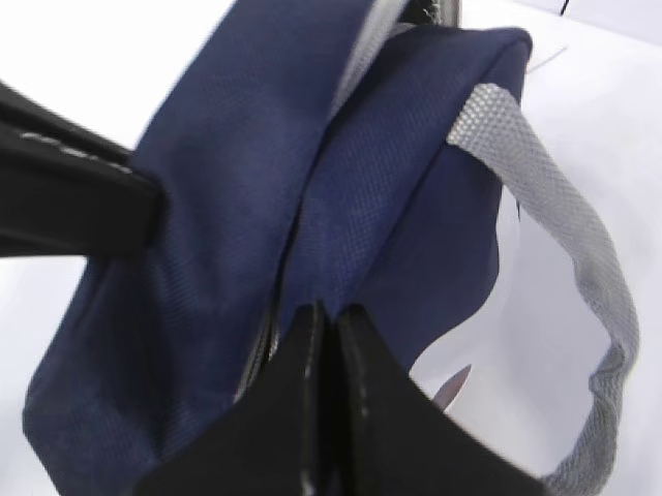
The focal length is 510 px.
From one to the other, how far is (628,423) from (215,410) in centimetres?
28.9

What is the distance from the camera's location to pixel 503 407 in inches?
12.88

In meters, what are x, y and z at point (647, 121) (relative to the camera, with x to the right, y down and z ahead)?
(0.255, -0.088, 0.416)

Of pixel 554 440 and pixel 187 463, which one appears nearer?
pixel 187 463

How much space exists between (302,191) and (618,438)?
296 mm

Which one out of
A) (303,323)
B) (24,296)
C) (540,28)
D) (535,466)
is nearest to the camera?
(303,323)

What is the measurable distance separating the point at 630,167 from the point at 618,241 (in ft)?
0.219

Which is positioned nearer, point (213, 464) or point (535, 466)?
point (213, 464)

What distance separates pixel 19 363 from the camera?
36.1 centimetres

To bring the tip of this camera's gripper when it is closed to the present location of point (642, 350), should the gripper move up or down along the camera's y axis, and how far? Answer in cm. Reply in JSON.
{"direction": "down", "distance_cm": 5.4}

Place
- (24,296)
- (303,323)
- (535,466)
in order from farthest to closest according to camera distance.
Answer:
(24,296) > (535,466) > (303,323)

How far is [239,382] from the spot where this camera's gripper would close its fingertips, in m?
0.030

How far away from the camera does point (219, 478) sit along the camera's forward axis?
0.058 metres

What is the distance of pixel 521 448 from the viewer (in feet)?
1.034

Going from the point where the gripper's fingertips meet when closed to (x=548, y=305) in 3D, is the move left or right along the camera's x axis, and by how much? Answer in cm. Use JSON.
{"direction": "right", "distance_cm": 15.1}

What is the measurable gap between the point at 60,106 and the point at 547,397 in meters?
0.474

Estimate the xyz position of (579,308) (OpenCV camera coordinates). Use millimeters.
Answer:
(169, 55, 352)

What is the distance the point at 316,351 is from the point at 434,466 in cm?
3.7

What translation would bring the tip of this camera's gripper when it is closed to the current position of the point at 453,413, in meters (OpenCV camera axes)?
(0.078, 0.093, 0.207)

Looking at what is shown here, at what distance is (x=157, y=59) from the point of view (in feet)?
1.631

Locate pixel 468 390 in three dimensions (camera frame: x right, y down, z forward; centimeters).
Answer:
(8.8, 10.5, 33.4)

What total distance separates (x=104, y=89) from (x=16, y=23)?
0.522 feet

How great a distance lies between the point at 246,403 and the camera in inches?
3.05

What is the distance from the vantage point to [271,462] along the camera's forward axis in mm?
62

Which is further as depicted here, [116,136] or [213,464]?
[116,136]

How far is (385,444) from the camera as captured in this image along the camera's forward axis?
0.066m

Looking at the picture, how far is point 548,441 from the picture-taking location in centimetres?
31.6
